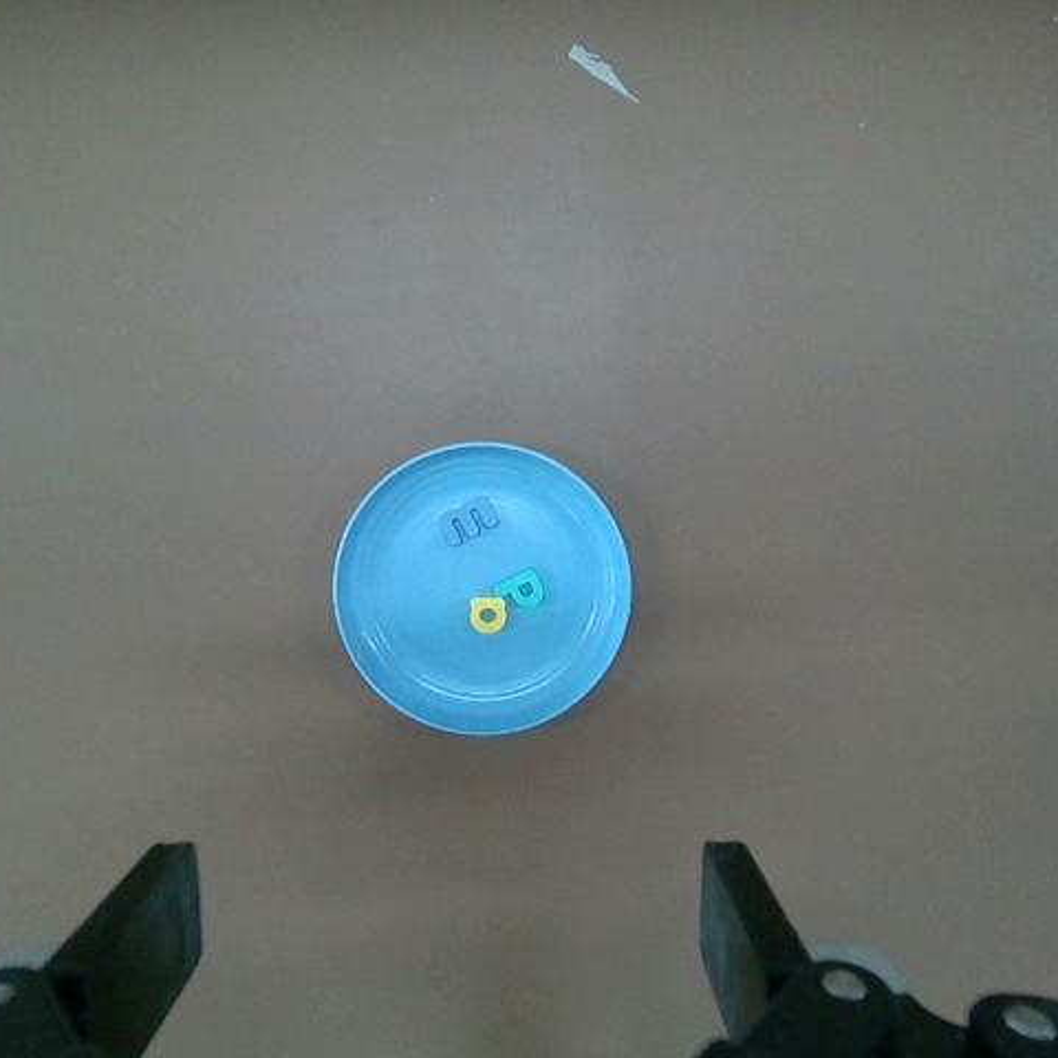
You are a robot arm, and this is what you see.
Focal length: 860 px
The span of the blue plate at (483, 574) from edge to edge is 0.20 meters.
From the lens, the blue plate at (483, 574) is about 0.58 meters away.
